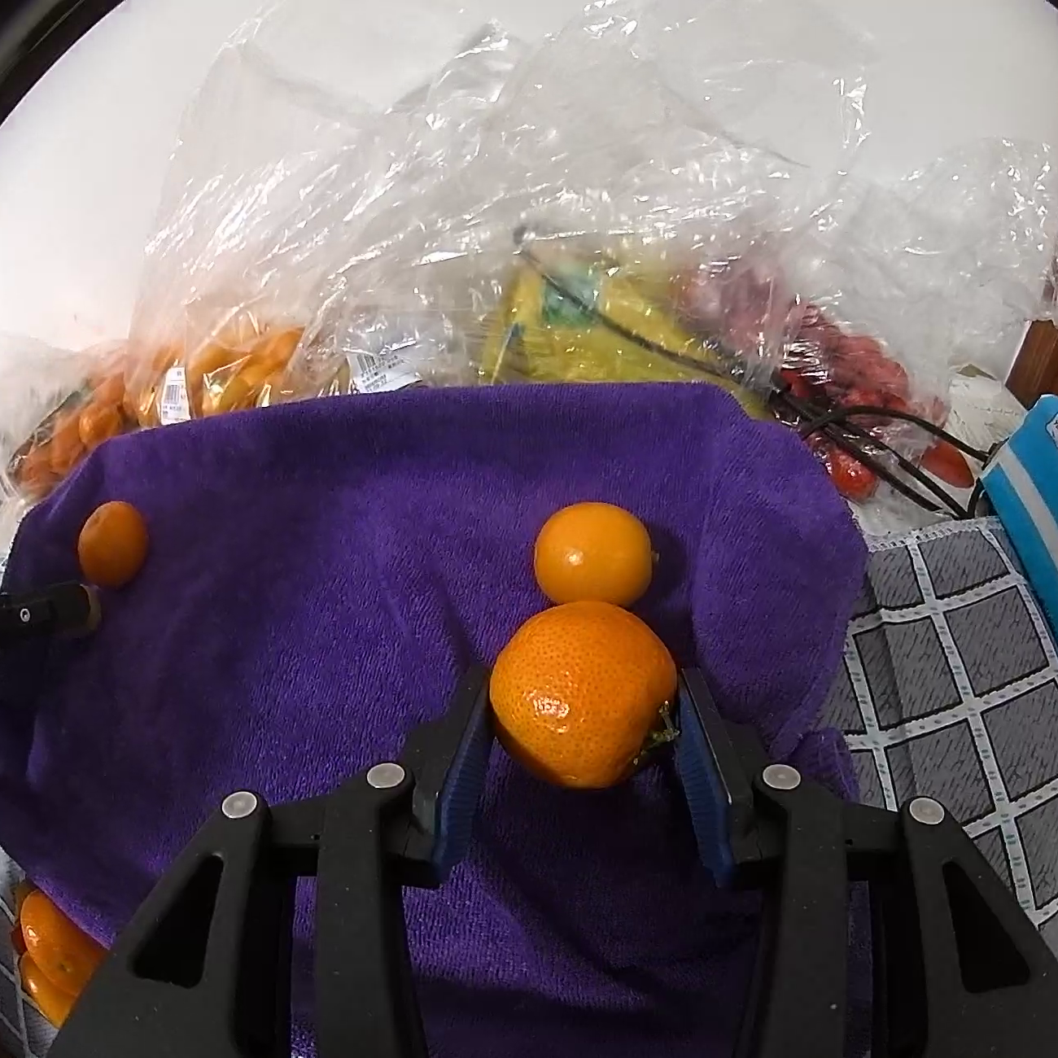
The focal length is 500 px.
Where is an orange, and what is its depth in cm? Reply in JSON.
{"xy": [581, 684], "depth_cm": 9.7}
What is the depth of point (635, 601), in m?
0.150
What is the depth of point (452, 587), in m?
0.157
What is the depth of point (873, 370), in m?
0.190
